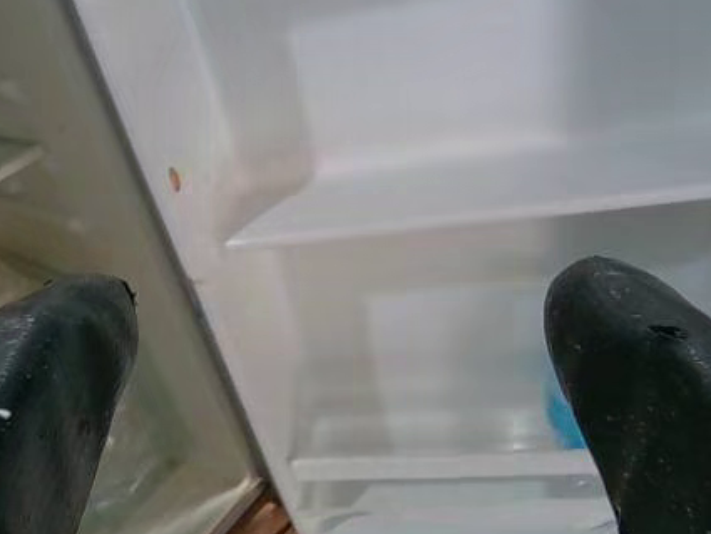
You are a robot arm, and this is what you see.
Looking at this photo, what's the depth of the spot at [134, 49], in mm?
It's about 377 millimetres away.

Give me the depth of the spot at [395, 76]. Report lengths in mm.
It's roughly 433 millimetres from the lens.

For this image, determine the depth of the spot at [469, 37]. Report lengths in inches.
16.3 inches or so.

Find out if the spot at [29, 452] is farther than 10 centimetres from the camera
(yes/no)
No

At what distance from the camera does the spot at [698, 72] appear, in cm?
Close to 40.9 centimetres.

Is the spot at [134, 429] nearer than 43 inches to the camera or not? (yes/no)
Yes

